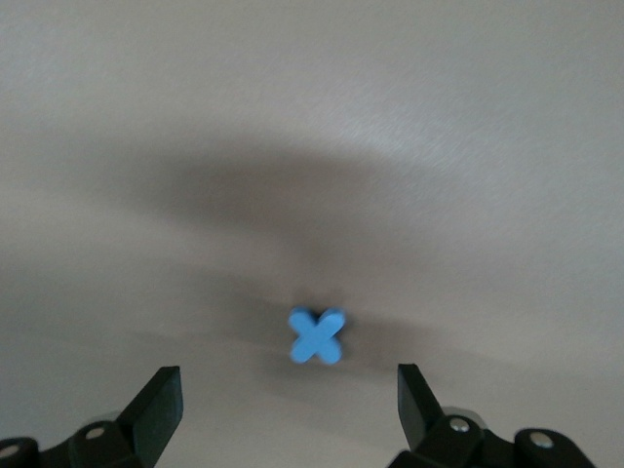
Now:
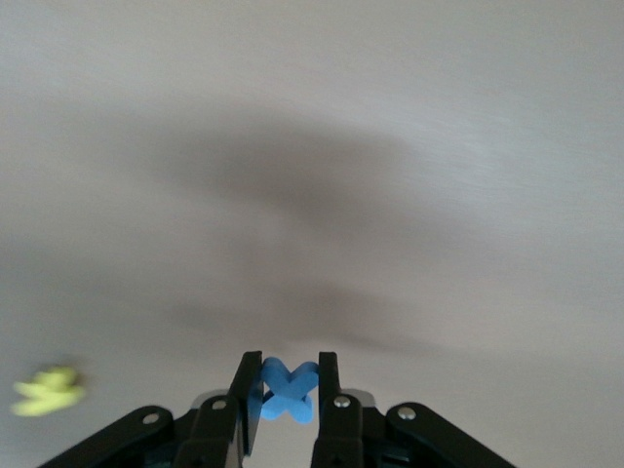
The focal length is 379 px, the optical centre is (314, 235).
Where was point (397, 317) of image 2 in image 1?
[179, 187]
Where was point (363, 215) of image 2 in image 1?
[125, 59]
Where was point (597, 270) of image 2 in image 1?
[396, 115]
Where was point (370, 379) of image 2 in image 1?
[158, 268]
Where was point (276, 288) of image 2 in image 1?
[36, 157]
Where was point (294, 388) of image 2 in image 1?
moved
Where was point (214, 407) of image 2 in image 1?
on the gripper
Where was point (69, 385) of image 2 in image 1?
out of view
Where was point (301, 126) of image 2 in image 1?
out of view
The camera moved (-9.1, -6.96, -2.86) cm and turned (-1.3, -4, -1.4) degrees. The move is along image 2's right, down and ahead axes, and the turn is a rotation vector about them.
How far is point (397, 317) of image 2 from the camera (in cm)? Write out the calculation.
Match in image 1: (179, 187)
Lens distortion: small
With the camera's turn undone = (179, 187) rotated by (1.3, 4, 1.4) degrees = (209, 176)
Disparity in x = 209 - 397 = -188 px
Pixels from centre = 209 - 314 = -105 px
Depth = (focal length × move right - pixels from centre × move ahead) / disparity = (379 × (-9.1) - (-105) × (-2.86)) / (-188) = (-3448.9 - 300.3) / (-188) = -3749.2 / (-188) = 19.9 cm
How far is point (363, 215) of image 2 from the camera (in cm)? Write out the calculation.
Match in image 1: (125, 59)
Lens distortion: small
With the camera's turn undone = (125, 59) rotated by (1.3, 4, 1.4) degrees = (159, 50)
Disparity in x = 159 - 363 = -204 px
Pixels from centre = 159 - 314 = -155 px
Depth = (focal length × move right - pixels from centre × move ahead) / disparity = (379 × (-9.1) - (-155) × (-2.86)) / (-204) = (-3448.9 - 443.3) / (-204) = -3892.2 / (-204) = 19.1 cm
